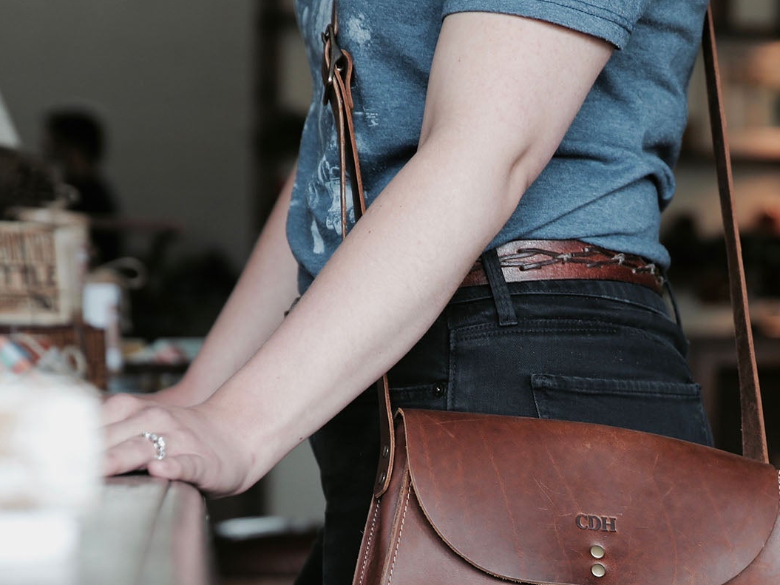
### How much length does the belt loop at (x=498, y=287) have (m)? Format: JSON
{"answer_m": 0.05}

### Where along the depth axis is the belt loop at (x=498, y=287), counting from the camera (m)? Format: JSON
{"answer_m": 1.37}

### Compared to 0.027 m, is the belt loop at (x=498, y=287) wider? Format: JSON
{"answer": false}

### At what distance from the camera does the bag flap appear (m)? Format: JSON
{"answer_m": 1.36}

